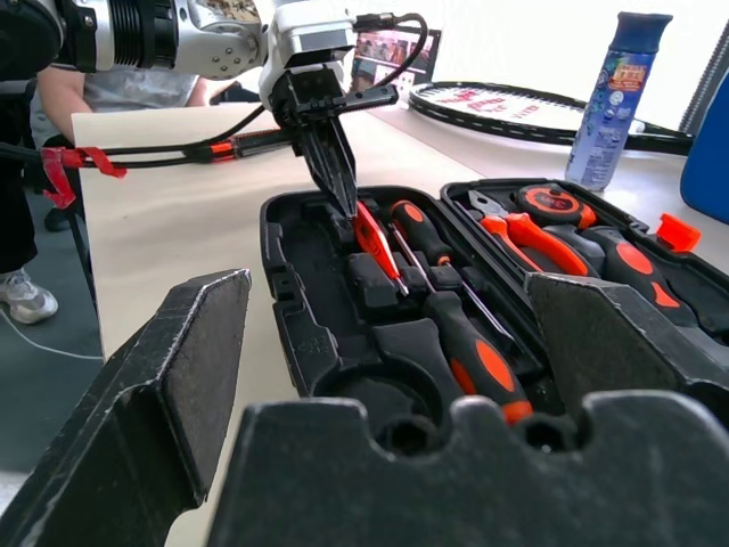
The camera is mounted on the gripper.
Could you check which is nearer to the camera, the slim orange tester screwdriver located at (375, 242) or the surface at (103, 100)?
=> the slim orange tester screwdriver located at (375, 242)
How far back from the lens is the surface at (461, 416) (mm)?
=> 53 millimeters
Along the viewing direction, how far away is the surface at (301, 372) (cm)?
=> 21.4 centimeters
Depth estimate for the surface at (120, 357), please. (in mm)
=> 64 millimeters
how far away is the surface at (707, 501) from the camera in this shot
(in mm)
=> 44 millimeters
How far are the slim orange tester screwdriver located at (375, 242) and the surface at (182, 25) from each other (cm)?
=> 20.8 centimeters
